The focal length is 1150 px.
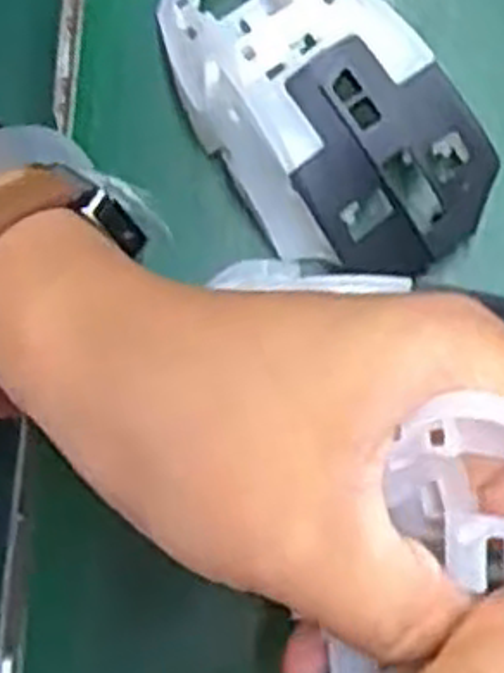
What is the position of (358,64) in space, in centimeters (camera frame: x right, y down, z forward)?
(2.9, -7.3, 30.4)

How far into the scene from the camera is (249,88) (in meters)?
0.310

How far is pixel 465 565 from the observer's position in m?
0.225

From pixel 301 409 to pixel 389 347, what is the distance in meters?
0.021

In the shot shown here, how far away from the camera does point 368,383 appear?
21.4cm

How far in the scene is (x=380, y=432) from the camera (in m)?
0.215

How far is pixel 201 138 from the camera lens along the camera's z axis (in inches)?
13.06

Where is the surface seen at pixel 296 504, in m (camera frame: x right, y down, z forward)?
(0.008, 0.028, 0.204)

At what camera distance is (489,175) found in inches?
12.60

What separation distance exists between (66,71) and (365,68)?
10.0 centimetres

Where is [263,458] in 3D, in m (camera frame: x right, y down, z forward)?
(0.002, 0.021, 0.205)

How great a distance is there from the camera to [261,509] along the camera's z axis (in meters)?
0.205

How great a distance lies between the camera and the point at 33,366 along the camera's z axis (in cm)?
22.5

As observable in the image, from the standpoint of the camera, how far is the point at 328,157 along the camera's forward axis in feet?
1.008
